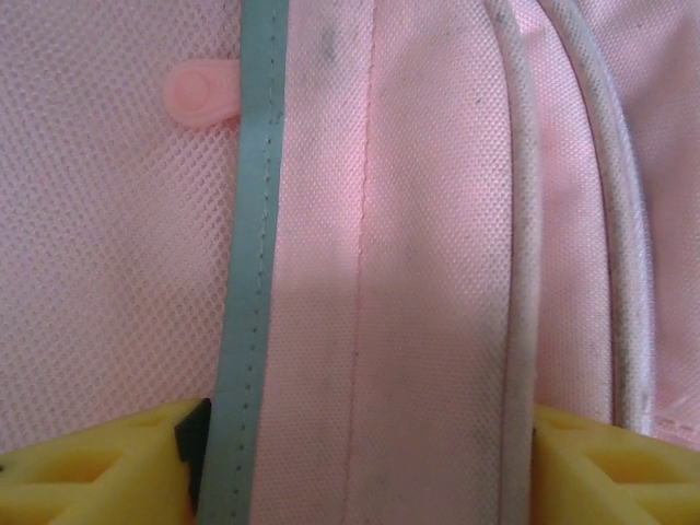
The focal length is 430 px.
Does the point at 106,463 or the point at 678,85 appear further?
the point at 678,85

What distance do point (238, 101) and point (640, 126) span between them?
0.099 metres

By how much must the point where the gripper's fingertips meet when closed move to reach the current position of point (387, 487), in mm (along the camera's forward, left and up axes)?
(-10, -6, -9)

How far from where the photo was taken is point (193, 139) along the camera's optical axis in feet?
0.305

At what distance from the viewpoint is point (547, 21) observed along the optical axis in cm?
9.9

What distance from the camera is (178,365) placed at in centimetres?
9.1

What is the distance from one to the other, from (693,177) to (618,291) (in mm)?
35

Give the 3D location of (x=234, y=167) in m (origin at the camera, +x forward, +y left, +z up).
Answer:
(0.092, 0.024, 0.021)

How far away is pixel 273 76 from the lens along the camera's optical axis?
89mm

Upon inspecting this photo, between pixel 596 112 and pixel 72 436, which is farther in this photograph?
pixel 596 112

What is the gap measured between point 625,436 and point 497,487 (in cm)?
2.4

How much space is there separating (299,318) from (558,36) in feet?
0.285

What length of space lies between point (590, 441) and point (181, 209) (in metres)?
0.090

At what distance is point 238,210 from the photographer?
8.8cm

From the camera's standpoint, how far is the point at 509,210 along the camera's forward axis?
81 millimetres

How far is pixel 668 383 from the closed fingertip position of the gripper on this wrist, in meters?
0.071

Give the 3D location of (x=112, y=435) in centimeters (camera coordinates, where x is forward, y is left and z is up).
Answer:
(7.3, 4.0, -2.9)

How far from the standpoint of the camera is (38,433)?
0.091 m

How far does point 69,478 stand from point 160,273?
0.040 meters

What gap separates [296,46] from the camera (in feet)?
0.295

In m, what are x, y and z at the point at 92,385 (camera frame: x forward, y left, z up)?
(0.091, 0.055, -0.026)

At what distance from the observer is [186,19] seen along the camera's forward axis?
9.5 cm

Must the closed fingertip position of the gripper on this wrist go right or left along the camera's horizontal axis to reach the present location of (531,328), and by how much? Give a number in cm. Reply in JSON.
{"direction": "right", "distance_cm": 3.2}
